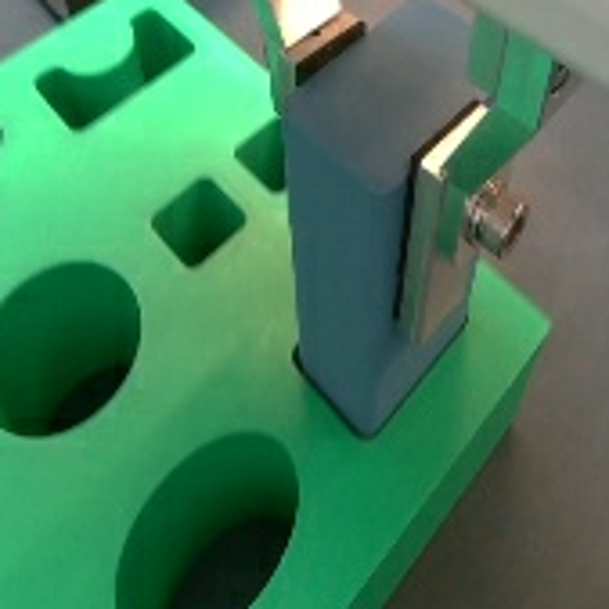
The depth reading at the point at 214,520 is 7.8 inches.
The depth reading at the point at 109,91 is 10.4 inches.
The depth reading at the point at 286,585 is 5.9 inches.
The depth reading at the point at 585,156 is 11.7 inches.
